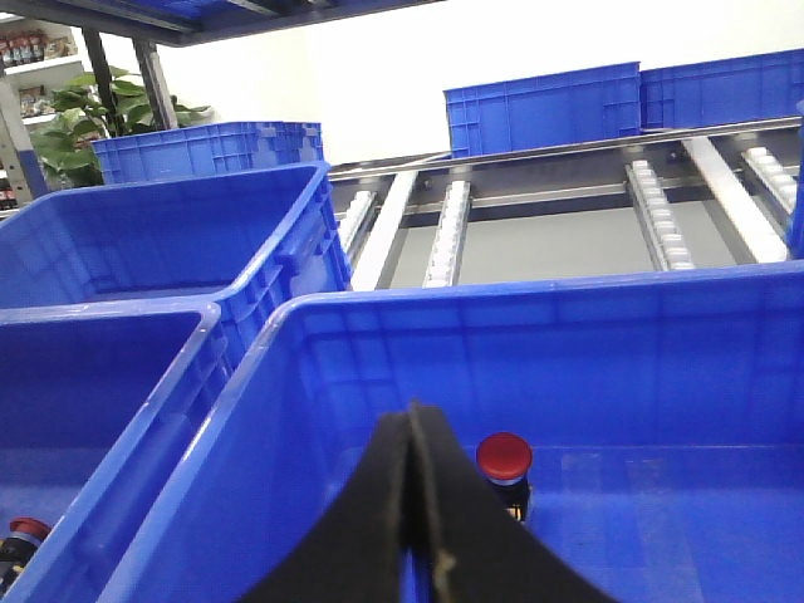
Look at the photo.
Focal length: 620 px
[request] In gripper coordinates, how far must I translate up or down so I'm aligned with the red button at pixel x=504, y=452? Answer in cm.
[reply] down by 19
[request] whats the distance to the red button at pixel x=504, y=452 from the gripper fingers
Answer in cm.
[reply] 33
